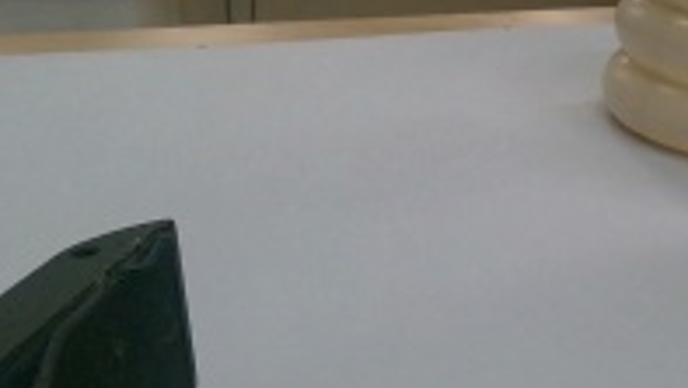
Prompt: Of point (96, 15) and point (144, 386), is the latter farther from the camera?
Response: no

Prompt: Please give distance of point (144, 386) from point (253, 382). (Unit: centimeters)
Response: That's roughly 12.5 cm.

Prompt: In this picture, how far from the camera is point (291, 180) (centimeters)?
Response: Its depth is about 30.6 cm.

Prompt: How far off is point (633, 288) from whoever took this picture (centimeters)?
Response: Around 24.4 cm.

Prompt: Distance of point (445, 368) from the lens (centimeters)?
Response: Maybe 21.0 cm.

